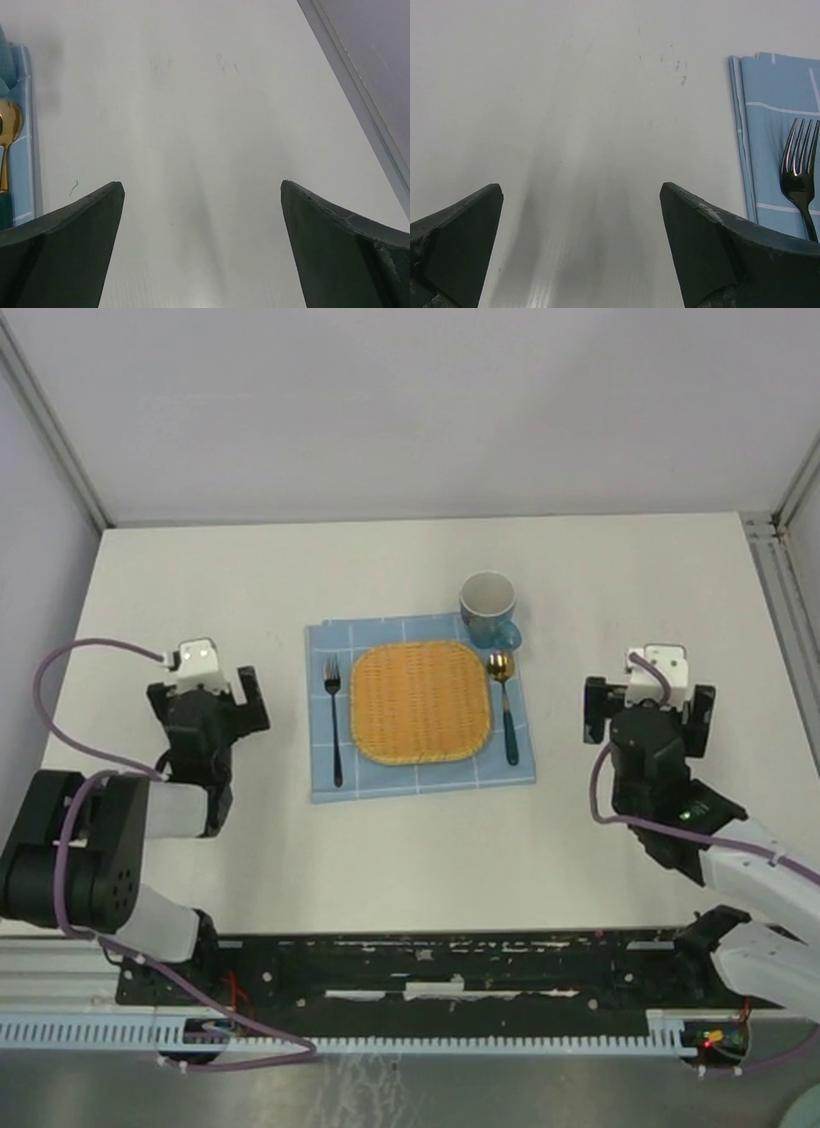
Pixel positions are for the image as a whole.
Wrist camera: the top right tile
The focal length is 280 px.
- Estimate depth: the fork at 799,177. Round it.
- The depth is 0.20 m.
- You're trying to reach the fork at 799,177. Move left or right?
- Looks like right.
